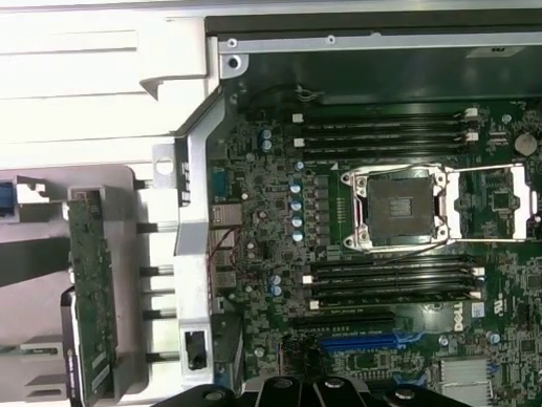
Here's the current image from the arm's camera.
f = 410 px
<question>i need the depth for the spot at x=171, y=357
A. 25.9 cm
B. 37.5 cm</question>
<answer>B. 37.5 cm</answer>
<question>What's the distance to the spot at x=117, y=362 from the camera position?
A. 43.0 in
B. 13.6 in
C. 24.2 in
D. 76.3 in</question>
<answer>B. 13.6 in</answer>
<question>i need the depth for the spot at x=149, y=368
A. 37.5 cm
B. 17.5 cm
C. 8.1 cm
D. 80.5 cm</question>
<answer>A. 37.5 cm</answer>
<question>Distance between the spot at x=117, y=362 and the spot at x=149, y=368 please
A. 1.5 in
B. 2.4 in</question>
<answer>A. 1.5 in</answer>
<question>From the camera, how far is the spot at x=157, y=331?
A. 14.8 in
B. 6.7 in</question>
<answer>A. 14.8 in</answer>
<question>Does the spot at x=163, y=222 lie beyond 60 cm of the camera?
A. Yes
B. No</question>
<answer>B. No</answer>
